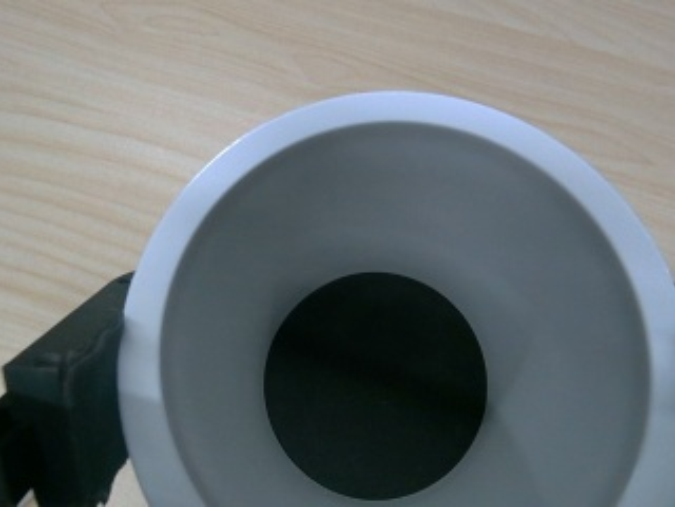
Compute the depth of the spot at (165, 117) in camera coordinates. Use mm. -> 200 millimetres
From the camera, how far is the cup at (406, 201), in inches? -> 3.8 inches
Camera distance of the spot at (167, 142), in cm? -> 19.5 centimetres
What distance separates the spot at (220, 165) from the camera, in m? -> 0.077 metres
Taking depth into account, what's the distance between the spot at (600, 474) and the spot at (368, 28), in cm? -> 20.2 centimetres
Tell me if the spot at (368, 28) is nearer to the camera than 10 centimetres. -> no
